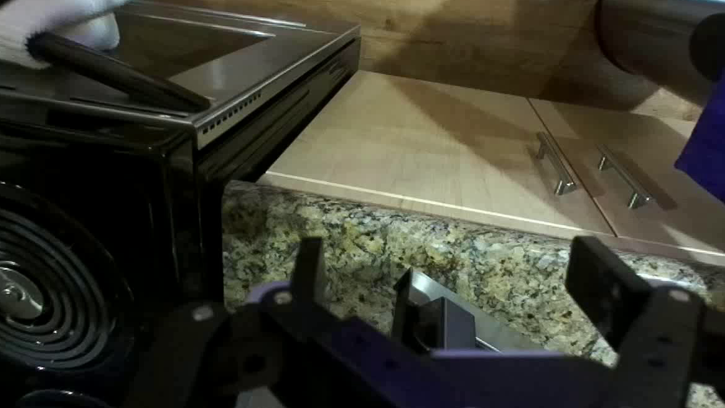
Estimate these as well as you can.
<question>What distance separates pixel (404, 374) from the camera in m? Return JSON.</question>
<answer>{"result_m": 0.081}</answer>
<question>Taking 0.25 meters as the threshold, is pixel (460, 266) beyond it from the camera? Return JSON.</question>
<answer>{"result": true}</answer>
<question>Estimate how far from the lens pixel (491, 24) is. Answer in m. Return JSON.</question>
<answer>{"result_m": 1.100}</answer>
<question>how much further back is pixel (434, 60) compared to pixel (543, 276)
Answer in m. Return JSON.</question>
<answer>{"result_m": 0.757}</answer>
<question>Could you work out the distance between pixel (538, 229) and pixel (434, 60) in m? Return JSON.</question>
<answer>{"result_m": 0.779}</answer>
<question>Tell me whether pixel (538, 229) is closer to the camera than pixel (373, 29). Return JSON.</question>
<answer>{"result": true}</answer>
